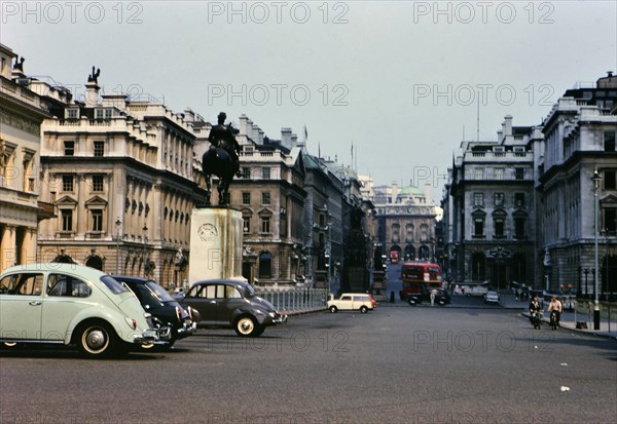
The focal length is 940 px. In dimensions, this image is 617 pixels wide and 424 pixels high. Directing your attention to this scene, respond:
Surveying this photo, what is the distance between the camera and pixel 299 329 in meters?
35.6

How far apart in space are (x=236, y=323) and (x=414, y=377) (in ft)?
40.8

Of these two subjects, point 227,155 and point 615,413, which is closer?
point 615,413

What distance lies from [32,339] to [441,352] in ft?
32.8

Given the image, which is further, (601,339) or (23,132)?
(23,132)

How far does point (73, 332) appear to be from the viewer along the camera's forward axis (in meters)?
18.8

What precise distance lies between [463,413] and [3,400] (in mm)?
6206

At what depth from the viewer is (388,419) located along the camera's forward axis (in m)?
11.8

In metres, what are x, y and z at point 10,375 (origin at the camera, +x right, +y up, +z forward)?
(-4.96, -2.73, 15.61)

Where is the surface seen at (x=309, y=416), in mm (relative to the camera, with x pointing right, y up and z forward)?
(7, -2610, 11938)

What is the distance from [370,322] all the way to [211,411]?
103 feet

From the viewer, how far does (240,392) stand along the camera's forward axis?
14109 millimetres

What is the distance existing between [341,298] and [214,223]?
33.3 metres

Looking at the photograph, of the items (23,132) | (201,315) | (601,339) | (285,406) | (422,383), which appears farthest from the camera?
(23,132)

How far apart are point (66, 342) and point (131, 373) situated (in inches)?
114

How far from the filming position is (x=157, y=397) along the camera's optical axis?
43.7ft

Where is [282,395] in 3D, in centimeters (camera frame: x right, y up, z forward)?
(-39, -273, 1390)

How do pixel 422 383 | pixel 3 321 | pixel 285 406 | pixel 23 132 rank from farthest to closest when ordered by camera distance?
1. pixel 23 132
2. pixel 3 321
3. pixel 422 383
4. pixel 285 406

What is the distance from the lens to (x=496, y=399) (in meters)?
14.0

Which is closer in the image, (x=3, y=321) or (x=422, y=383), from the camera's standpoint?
(x=422, y=383)

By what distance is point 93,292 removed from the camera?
18.7m

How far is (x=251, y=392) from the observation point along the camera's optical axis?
14148mm

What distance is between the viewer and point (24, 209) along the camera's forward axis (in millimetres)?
55688
